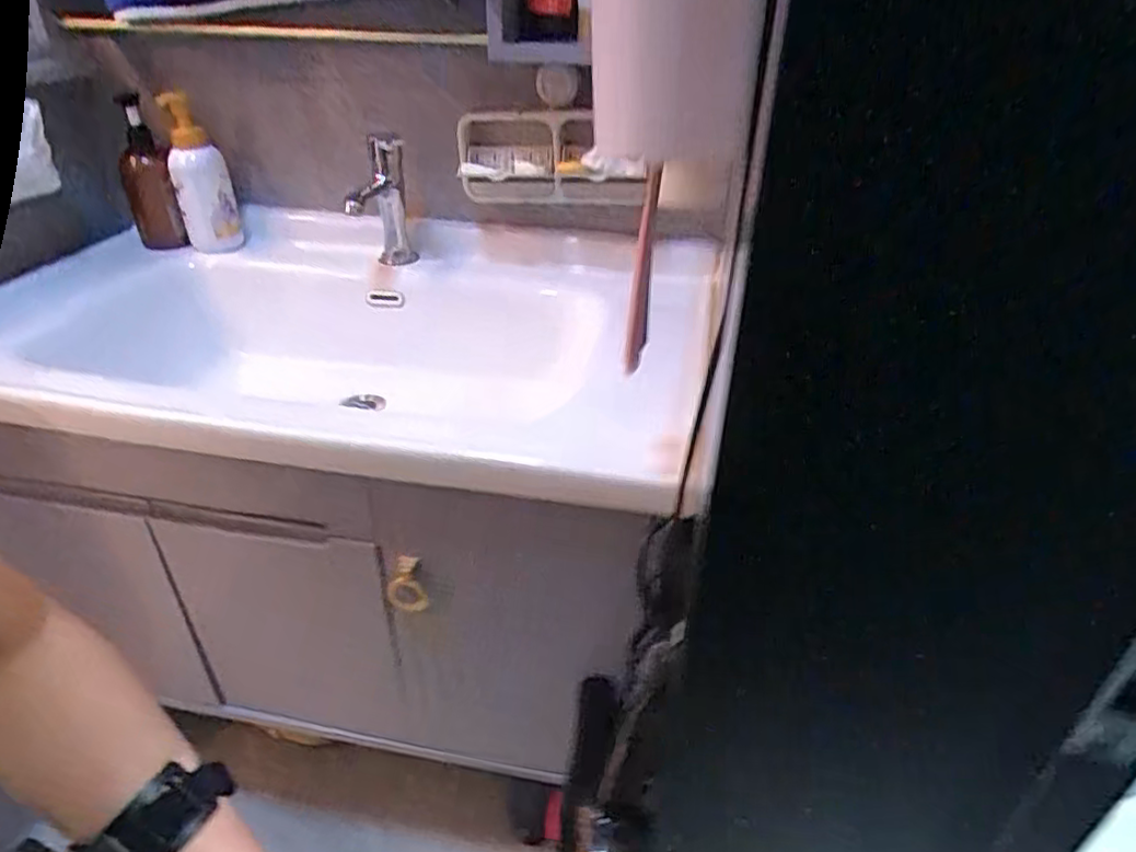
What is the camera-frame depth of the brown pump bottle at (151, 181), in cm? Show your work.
Edge pixels: (126, 93), (164, 250)
Real size across the view: about 23.6 cm
Apparent size = sqrt((164 - 126)^2 + (250 - 93)^2) = 162 px
Focal length: about 710 px
Distance = focal length * real size / apparent size = 710 * 23.6 / 162 = 103.4 cm
